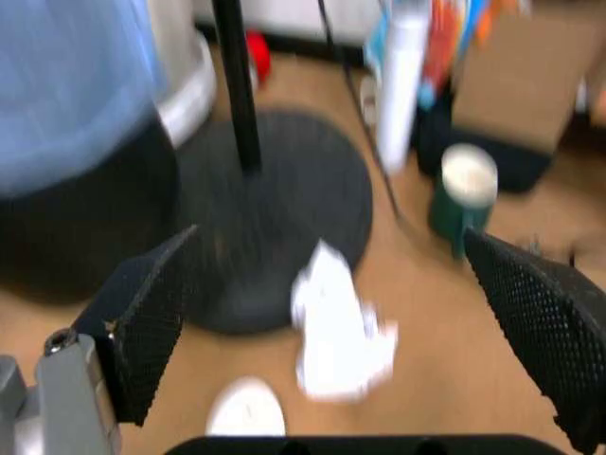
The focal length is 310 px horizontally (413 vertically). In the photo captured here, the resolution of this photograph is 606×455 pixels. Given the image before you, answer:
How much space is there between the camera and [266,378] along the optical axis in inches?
16.74

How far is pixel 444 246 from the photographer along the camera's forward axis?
0.508m

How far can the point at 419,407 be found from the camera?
1.283ft

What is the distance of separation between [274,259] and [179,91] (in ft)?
1.098

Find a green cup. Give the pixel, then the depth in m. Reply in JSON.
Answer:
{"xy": [461, 191], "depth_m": 0.453}

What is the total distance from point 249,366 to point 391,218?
0.304 meters

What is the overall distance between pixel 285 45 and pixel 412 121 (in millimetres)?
446

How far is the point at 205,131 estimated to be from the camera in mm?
638

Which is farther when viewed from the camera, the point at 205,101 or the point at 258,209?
the point at 205,101

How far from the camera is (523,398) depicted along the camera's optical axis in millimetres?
386

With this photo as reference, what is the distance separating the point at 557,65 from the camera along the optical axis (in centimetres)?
40.4

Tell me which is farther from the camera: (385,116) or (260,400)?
(385,116)

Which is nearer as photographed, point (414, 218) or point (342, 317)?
point (342, 317)

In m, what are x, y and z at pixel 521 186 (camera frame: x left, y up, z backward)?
(-0.369, 0.057, -0.513)

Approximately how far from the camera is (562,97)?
419 mm

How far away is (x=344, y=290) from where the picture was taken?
0.383 metres

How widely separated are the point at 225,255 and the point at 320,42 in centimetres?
55.5

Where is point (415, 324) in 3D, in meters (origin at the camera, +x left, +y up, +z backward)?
(-0.165, -0.101, -0.446)
